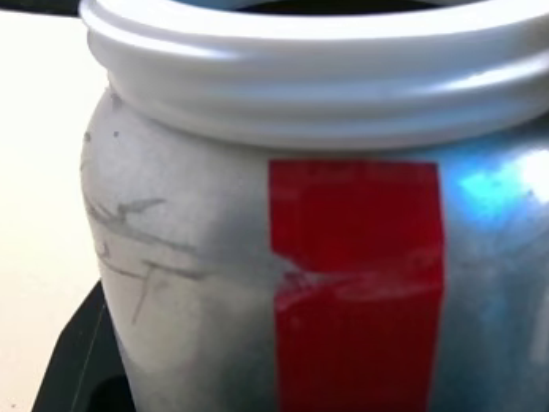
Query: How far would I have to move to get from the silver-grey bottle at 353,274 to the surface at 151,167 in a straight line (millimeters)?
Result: Around 23 mm.
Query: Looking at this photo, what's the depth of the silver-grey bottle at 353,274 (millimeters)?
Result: It's 56 mm away.
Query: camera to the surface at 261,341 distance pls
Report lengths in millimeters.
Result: Depth: 60 mm.
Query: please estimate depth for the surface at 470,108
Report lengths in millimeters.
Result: The surface at 470,108 sits about 54 mm away.
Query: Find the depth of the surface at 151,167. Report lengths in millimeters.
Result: Close to 62 mm.
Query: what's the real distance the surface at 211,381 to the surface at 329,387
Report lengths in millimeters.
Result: 13 mm or so.
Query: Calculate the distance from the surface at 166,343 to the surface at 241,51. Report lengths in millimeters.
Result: Close to 32 mm.
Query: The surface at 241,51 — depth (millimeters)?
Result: Approximately 52 mm.
